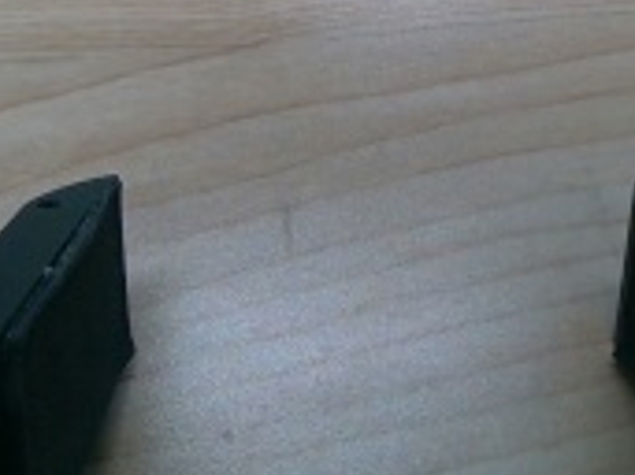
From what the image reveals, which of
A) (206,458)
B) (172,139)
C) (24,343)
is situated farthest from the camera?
(172,139)

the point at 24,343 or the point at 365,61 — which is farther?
the point at 365,61

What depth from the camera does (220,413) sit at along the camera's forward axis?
0.104m

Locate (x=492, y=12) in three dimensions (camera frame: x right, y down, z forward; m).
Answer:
(0.030, -0.038, 0.135)

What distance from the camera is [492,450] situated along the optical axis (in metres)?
0.103

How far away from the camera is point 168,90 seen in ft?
0.413

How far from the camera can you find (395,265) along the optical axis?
11.4 cm

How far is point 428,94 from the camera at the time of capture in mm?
127

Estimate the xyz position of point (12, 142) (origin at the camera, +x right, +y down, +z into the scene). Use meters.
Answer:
(-0.046, -0.014, 0.121)

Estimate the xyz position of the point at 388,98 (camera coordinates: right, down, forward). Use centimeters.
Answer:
(1.1, -2.2, 12.7)

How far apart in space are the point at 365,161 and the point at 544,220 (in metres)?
0.027

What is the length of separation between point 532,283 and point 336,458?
0.037m

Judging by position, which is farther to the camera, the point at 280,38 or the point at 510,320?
the point at 280,38

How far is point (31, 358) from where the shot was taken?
67 mm

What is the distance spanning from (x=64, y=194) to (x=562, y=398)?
67 millimetres

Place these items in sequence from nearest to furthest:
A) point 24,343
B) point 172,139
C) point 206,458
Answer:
point 24,343, point 206,458, point 172,139

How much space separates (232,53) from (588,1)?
0.203 ft

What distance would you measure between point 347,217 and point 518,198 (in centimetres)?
2.6

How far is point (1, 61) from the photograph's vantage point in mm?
127

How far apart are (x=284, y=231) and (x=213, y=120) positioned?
2.2cm

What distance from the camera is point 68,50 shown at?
12.9 centimetres

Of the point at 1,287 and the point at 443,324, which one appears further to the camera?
the point at 443,324

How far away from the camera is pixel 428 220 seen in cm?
11.7
